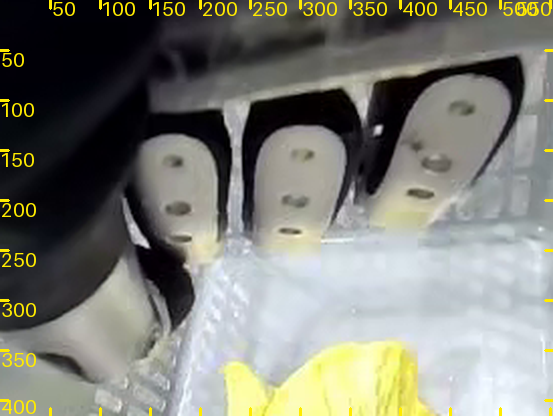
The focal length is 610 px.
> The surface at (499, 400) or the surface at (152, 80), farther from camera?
surface at (499, 400)
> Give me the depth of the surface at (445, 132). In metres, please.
0.093
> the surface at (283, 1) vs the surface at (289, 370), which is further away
surface at (289, 370)
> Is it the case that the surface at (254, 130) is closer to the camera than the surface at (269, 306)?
Yes.
